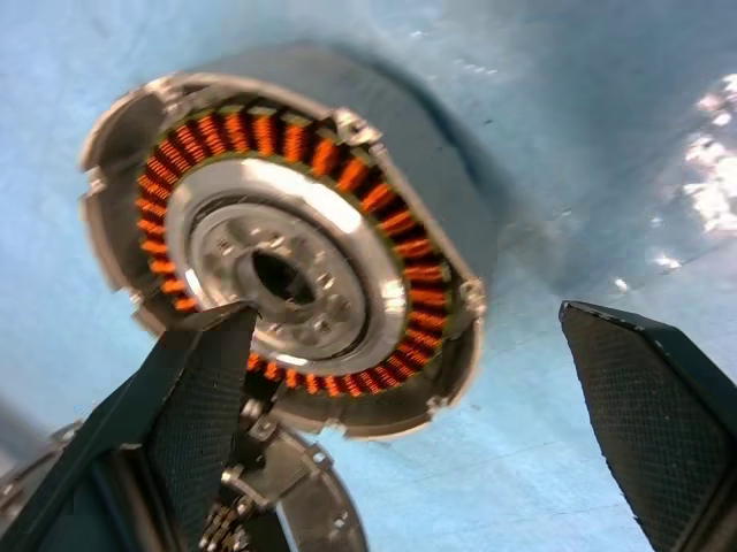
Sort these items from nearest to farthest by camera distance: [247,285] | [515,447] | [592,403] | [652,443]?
1. [652,443]
2. [592,403]
3. [247,285]
4. [515,447]

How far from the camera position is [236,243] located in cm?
10.2

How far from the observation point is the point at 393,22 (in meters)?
0.089

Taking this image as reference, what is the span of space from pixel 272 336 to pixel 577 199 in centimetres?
7.9

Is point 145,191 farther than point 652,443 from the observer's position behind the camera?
Yes

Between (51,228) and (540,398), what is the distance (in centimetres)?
19.8

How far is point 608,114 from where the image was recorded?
3.32 inches

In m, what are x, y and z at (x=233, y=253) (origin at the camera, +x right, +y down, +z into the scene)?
(-0.031, -0.006, 0.104)

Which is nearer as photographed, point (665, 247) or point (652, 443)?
point (652, 443)

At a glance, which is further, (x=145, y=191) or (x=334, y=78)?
(x=145, y=191)

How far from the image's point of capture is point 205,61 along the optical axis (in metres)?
0.110

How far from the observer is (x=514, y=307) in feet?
0.392

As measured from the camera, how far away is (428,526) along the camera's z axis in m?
0.223

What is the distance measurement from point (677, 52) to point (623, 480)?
0.074m

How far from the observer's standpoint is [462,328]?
3.97 inches

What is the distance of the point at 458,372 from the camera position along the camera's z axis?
0.333 feet

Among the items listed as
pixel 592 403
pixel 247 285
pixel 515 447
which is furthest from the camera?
pixel 515 447

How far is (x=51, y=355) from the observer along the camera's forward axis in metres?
0.280

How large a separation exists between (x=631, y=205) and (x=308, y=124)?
67mm

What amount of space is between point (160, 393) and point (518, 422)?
118 millimetres

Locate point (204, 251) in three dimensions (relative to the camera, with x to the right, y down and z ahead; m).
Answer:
(-0.039, -0.006, 0.107)

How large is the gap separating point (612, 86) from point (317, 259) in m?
0.065

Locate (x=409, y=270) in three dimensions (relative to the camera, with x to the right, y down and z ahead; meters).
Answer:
(0.008, -0.002, 0.093)
